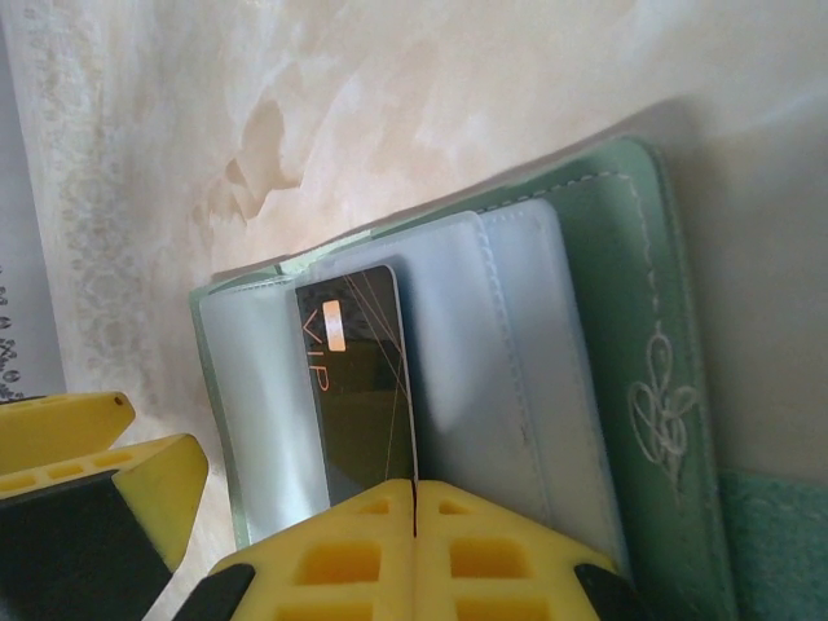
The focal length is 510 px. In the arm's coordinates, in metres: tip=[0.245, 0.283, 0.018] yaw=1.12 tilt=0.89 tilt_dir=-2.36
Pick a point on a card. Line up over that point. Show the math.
Card: at (362, 388)
Where the gripper would land: (453, 491)
Error right in the picture ≈ -0.022 m
Error up in the picture ≈ 0.016 m
Picture right, in the arm's axes = (cos(yaw), sin(yaw)) = (cos(1.12), sin(1.12)) = (0.436, 0.900)
Picture up, in the arm's axes = (-sin(yaw), cos(yaw)) = (-0.900, 0.436)
Move = error right * picture right + error up * picture up = -0.022 * (0.436, 0.900) + 0.016 * (-0.900, 0.436) = (-0.024, -0.013) m
New position = tip + move = (0.245, 0.283) + (-0.024, -0.013) = (0.221, 0.270) m
Length of the move = sqrt((-0.024)^2 + (-0.013)^2) = 0.027 m
Lined up before moving (within 0.02 m)? 0.027 >= 0.02, so no
